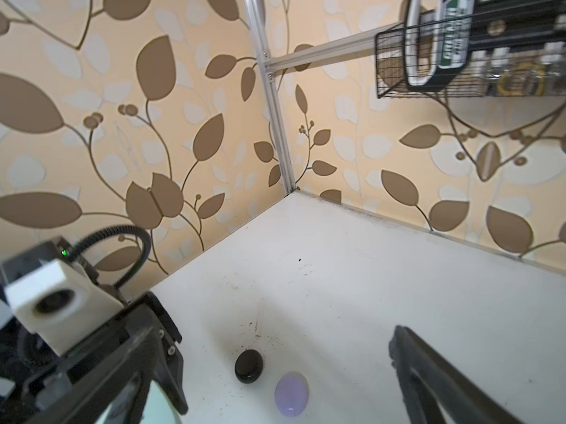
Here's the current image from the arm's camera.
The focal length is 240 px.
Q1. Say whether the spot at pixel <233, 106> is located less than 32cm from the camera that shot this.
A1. No

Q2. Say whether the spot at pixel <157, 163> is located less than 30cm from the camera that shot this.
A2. No

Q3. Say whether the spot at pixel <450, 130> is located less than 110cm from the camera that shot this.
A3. Yes

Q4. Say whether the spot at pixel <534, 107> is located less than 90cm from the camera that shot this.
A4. Yes

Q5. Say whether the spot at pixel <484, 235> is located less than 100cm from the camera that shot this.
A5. Yes

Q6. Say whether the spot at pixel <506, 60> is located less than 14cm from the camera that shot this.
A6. No

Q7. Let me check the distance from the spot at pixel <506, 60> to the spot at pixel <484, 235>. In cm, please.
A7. Around 38.0cm

